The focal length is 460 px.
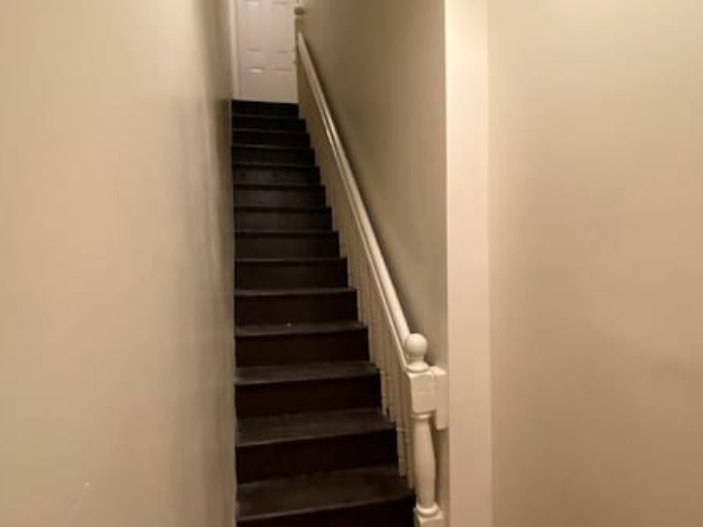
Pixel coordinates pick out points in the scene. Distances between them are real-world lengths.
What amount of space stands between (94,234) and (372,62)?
2.13m

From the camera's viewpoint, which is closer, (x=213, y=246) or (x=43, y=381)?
(x=43, y=381)

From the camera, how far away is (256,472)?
70.0 inches

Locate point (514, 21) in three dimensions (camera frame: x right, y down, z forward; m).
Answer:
(0.46, -0.68, 1.38)

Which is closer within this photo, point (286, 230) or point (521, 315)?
point (521, 315)

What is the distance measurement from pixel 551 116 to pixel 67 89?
1.18 metres

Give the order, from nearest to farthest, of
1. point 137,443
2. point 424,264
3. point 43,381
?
point 43,381, point 137,443, point 424,264

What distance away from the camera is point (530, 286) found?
1.32 m

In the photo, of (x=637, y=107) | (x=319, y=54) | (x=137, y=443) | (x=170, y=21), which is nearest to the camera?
(x=137, y=443)

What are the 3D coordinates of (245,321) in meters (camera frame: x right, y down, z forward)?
(-0.56, 0.31, 2.38)

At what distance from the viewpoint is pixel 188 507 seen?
688mm

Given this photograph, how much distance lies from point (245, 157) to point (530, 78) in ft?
8.44

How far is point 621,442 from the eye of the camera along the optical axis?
1.01 meters

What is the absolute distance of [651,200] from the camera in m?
0.94

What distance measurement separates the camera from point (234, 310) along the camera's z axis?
7.63ft

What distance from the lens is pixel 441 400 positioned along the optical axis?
1503 mm

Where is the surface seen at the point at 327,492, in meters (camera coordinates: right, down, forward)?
(-0.09, 0.88, 1.72)

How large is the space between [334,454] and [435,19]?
1627 millimetres

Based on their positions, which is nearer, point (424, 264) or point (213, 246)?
point (213, 246)

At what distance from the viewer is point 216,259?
1491 millimetres

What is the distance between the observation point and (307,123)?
13.3 ft

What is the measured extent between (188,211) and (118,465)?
60 centimetres

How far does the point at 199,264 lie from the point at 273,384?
1076mm
